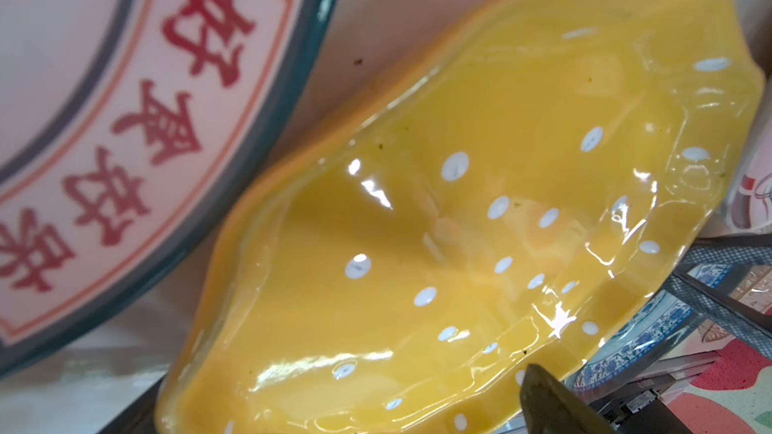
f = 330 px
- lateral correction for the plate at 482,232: Right
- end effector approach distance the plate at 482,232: 0.028 metres
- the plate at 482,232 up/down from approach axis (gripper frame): Up 0.028 metres
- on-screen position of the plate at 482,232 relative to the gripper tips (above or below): Above
